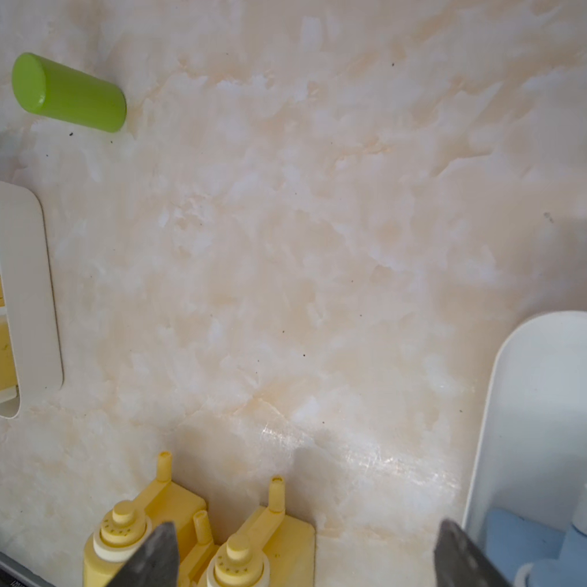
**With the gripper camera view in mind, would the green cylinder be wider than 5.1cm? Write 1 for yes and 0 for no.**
0

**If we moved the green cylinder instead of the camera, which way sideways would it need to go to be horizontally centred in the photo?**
Right

